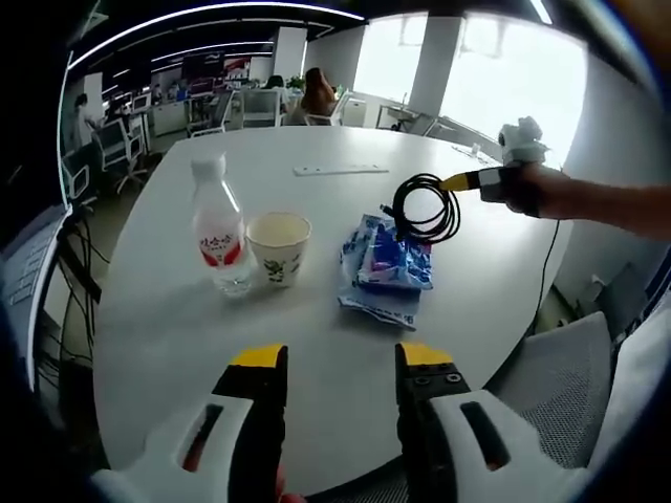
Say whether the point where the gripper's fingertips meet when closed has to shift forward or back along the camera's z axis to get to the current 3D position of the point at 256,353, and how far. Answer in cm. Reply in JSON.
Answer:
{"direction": "back", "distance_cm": 2.9}

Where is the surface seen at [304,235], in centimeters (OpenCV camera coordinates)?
(-4.3, -1.7, 25.6)

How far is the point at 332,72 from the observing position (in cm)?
399.6

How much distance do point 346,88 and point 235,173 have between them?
4706 millimetres

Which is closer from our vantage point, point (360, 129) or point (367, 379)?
point (367, 379)

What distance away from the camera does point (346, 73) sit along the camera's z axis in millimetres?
3698

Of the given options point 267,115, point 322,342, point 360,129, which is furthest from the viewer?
point 267,115

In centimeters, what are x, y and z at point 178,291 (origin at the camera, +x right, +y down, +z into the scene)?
(-22.3, 5.7, 23.9)

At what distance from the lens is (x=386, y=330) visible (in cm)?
25.5

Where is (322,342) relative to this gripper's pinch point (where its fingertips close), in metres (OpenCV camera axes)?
(-0.019, 0.053, 0.110)

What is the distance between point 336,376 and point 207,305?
179mm

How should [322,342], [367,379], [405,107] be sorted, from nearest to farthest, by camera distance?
[367,379]
[322,342]
[405,107]

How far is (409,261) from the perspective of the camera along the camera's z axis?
12.26 inches

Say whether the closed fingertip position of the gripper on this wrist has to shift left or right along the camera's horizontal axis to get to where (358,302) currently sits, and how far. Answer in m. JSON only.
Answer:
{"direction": "right", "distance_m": 0.022}

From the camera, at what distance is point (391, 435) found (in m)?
0.16

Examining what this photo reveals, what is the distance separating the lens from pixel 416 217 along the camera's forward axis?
464 mm

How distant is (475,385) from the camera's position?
204mm

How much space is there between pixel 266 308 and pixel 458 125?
2.98 meters

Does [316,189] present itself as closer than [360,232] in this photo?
No

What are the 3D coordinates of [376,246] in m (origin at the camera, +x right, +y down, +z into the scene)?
(0.052, -0.005, 0.324)

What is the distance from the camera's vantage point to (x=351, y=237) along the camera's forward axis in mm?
363

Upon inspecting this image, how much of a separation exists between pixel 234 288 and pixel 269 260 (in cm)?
6.2

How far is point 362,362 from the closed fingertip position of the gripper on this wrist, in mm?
125

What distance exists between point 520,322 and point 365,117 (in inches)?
156.81

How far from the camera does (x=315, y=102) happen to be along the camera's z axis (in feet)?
6.82

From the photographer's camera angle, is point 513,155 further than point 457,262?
No

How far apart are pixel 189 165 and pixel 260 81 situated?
5.64m
